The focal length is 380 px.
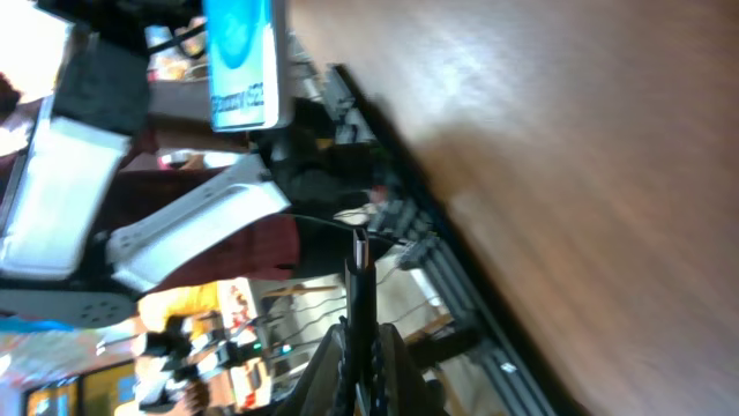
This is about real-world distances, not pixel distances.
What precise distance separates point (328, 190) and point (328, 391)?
383mm

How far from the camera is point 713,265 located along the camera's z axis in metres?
0.22

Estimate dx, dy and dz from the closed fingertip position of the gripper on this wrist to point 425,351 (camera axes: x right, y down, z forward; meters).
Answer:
(0.055, 0.100, 0.253)

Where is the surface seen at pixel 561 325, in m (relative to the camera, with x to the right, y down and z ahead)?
(0.167, 0.101, 0.318)

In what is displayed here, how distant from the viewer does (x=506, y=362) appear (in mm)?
355

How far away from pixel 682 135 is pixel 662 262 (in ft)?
0.27

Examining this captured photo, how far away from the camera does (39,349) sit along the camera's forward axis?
2987 mm

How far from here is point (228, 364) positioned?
1239mm

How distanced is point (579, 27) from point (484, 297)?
9.76 inches

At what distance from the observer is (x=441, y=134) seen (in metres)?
0.41

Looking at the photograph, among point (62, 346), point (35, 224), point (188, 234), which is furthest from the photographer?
point (62, 346)

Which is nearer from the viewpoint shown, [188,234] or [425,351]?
[425,351]

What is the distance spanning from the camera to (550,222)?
31.3 centimetres

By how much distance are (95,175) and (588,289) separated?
1.363 ft

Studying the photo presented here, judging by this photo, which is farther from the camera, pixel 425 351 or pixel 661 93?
pixel 425 351

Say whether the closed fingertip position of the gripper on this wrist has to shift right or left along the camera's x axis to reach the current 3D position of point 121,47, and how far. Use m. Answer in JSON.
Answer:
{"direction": "left", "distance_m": 0.171}

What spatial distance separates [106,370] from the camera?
3.40 metres

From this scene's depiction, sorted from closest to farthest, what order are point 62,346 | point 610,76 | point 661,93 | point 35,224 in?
point 661,93
point 610,76
point 35,224
point 62,346

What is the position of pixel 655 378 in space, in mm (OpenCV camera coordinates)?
(202, 119, 259)

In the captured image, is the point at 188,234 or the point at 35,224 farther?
the point at 188,234

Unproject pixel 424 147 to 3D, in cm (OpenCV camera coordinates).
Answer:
(6.9, -7.1, 44.4)

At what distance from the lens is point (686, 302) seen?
0.24m

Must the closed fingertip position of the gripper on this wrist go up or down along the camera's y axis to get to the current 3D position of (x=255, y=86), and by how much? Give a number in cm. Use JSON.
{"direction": "up", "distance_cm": 8.2}

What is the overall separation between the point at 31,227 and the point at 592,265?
46.7 centimetres

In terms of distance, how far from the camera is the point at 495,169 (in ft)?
1.17

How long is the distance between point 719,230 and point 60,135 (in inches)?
17.65

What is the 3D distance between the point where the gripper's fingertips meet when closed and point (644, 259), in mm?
249
